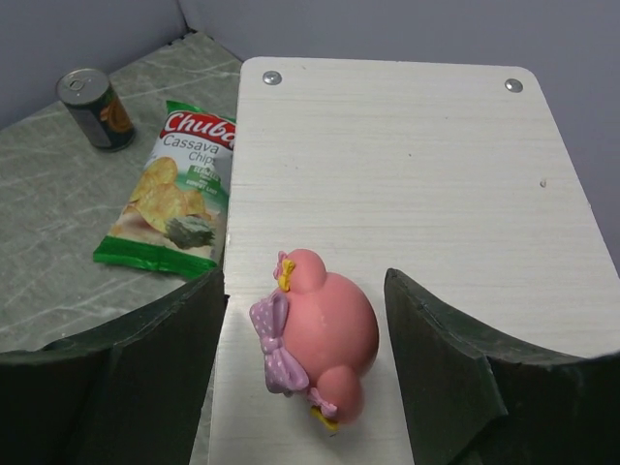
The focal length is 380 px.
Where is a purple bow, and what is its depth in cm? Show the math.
Location: (282, 366)
Edges: (265, 298), (290, 393)
Span in pixels = sqrt((290 - 265)^2 + (393 - 298)^2) = 98 px
Real span: about 3.0 cm
Distance from the camera = focal length * real span / span in pixels = 380 * 3.0 / 98 = 11.6 cm
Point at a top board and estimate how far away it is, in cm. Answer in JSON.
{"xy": [408, 165], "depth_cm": 21.6}
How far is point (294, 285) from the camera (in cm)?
12.4
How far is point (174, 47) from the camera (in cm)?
75.2
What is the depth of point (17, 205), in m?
0.572
